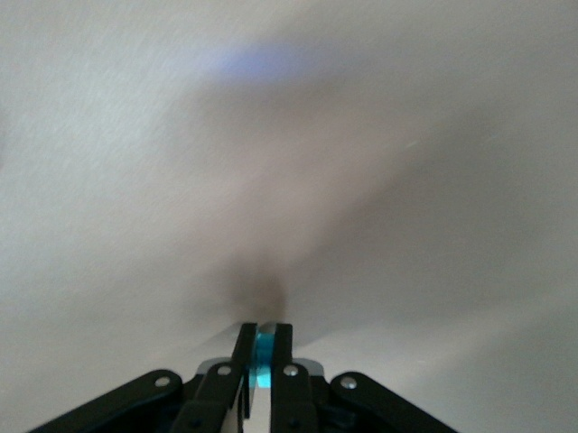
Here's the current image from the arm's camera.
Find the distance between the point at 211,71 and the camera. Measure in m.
0.127 m
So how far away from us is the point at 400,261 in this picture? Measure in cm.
15.6 cm
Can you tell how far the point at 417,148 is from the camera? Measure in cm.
14.0 cm
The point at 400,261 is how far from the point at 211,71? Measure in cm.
11.1 cm
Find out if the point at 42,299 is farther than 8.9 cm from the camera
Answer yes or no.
yes
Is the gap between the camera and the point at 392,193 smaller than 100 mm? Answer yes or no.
no
